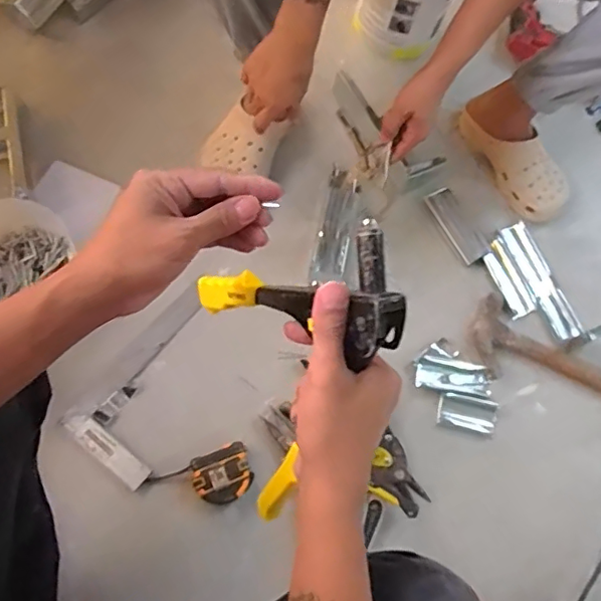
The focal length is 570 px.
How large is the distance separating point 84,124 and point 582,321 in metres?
0.907

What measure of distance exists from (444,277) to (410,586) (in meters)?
0.599

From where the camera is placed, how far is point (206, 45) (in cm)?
102.5

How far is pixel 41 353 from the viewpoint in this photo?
0.375m

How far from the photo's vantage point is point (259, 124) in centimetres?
76.8

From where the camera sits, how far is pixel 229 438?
2.566ft

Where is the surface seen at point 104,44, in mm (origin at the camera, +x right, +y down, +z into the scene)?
(-348, -453, 997)

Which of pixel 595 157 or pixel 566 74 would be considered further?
pixel 595 157

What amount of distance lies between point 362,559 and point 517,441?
1.935 ft

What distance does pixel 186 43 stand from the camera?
102.1cm

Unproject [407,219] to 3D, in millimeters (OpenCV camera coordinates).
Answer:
(181, -137, 958)

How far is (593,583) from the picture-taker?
76.4 centimetres

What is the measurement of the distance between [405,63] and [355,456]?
877 millimetres

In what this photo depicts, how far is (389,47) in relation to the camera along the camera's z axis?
103.0cm

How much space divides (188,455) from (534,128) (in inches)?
29.99

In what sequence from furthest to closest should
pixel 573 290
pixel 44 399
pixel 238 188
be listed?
pixel 573 290 > pixel 44 399 > pixel 238 188

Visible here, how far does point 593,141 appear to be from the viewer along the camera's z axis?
103.0 cm

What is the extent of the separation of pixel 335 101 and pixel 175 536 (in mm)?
709

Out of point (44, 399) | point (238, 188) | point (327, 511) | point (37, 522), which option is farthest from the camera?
point (37, 522)

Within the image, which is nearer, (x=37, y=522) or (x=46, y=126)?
(x=37, y=522)

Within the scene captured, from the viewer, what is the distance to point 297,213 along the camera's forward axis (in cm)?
97.4

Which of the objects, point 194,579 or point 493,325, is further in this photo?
point 493,325

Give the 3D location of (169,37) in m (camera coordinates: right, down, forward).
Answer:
(-0.237, -0.475, 1.018)
